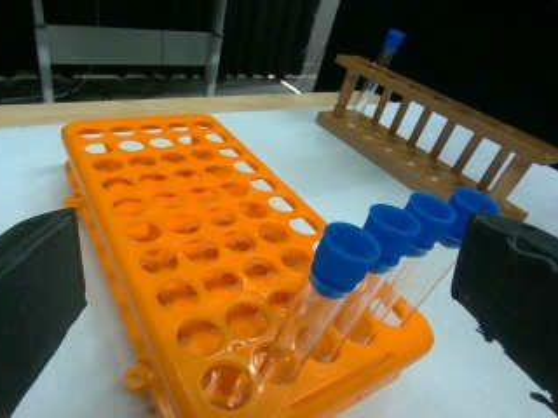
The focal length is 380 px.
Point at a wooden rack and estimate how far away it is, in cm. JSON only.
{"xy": [428, 175], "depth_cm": 39.1}
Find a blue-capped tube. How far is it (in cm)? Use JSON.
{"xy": [347, 249], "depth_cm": 11.0}
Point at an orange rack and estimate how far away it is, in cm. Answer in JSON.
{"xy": [204, 230], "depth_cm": 20.4}
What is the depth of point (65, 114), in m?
0.43
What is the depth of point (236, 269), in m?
0.18
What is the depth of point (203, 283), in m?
0.18
